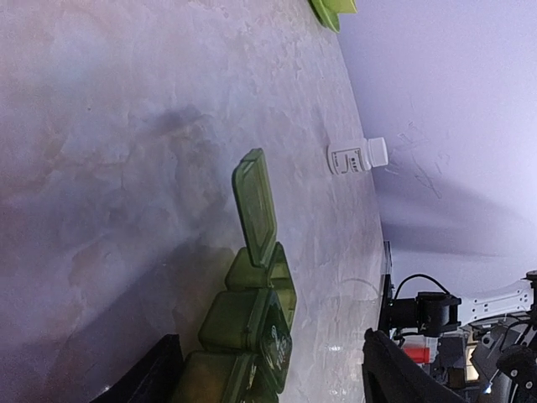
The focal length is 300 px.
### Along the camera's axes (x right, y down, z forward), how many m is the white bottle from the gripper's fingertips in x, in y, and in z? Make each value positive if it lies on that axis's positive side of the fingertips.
(0.091, -0.097, 0.186)

